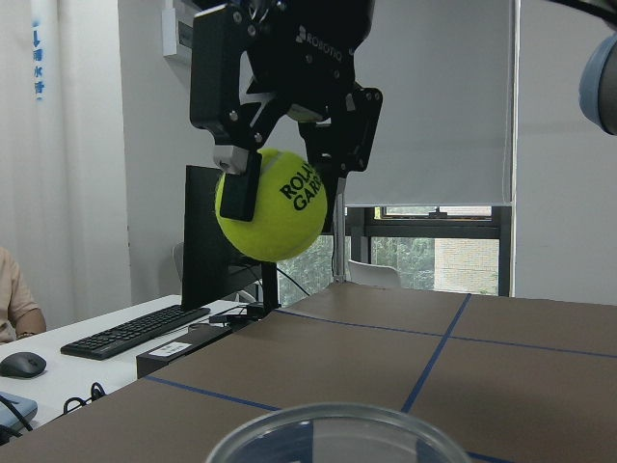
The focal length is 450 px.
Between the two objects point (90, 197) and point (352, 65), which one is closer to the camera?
point (352, 65)

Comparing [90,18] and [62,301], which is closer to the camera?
[90,18]

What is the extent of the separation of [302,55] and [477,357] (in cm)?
68.0

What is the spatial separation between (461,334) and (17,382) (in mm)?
913

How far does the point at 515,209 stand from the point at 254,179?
2.215 metres

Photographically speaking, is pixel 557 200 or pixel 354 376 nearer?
pixel 354 376

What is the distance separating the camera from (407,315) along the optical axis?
1.024m

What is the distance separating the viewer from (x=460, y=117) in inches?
90.75

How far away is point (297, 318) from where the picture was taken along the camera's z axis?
1.007 m

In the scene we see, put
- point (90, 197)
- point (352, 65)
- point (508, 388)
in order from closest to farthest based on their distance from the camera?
point (352, 65)
point (508, 388)
point (90, 197)

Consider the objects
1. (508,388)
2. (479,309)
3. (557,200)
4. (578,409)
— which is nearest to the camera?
(578,409)

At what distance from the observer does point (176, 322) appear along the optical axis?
1301 mm

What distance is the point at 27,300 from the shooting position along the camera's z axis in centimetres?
165.0

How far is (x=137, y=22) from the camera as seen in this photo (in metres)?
2.222

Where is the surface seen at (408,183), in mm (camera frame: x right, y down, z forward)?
(543, -271, 2438)

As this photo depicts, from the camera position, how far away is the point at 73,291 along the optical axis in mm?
2366

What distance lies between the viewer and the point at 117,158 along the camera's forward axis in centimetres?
218.1

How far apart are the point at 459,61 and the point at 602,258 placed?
1.176 metres

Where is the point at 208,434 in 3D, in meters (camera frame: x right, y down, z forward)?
(-0.119, 0.241, 0.535)

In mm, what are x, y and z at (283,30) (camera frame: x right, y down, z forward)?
(-13, -105, 231)

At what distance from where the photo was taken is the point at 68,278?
2.334m

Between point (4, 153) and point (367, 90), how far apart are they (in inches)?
95.63

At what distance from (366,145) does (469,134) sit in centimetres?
220.9
